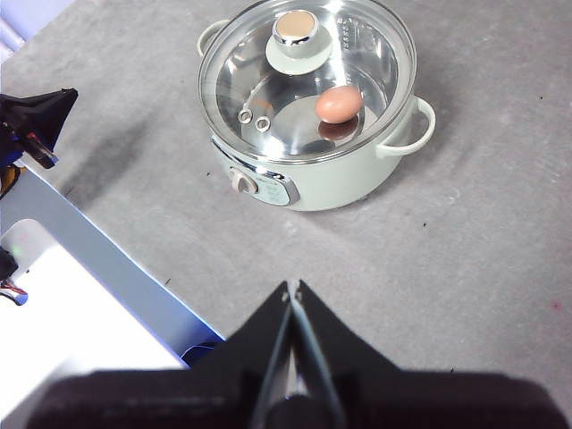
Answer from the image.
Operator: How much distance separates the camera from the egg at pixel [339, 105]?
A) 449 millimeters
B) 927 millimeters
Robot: A
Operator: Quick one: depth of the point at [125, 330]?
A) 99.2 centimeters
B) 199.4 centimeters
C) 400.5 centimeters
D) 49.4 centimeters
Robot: D
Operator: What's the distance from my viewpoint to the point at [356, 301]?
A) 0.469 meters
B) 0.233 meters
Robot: A
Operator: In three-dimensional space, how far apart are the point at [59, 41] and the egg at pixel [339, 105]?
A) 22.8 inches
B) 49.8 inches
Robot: A
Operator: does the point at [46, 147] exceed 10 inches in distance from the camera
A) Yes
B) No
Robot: A
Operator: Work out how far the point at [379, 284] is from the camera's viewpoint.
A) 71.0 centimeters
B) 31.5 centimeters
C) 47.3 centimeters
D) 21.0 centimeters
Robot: C
